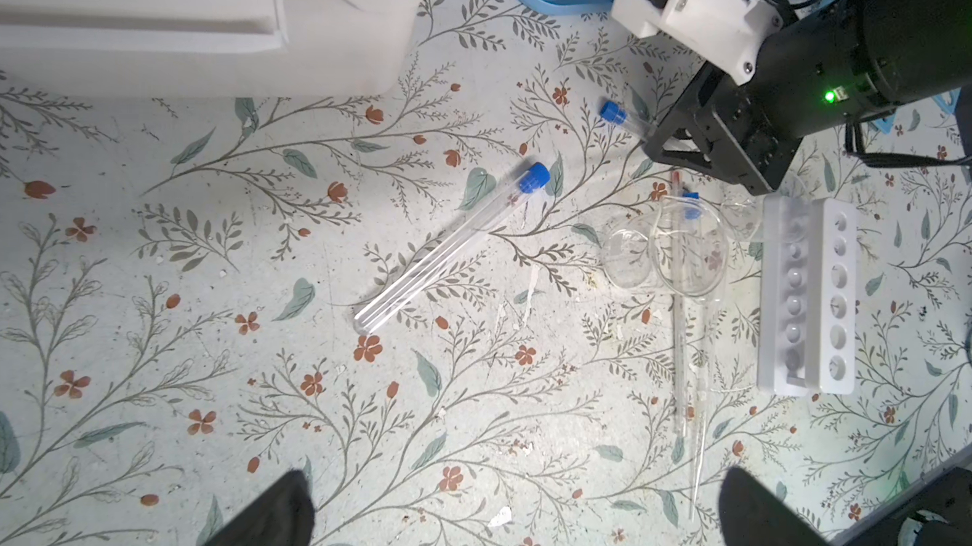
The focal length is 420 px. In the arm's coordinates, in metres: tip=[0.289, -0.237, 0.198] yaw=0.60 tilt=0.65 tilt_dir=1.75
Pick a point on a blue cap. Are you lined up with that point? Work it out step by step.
Blue cap: at (535, 178)
Spot straight below the gripper: (424, 376)
Error right in the image ≈ 0.071 m
Error up in the image ≈ 0.125 m
Image right, in the arm's axes = (cos(yaw), sin(yaw)) = (cos(0.60), sin(0.60)) = (0.825, 0.565)
Image up, in the arm's axes = (-sin(yaw), cos(yaw)) = (-0.565, 0.825)
Move = error right × image right + error up × image up = 0.071 × (0.825, 0.565) + 0.125 × (-0.565, 0.825) = (-0.012, 0.143) m
New position = tip + move = (0.289, -0.237) + (-0.012, 0.143) = (0.277, -0.094) m
Length of the move = √((-0.012)² + 0.143²) = 0.144 m
Lined up (within 0.02 m)? 0.144 ≥ 0.02, so no
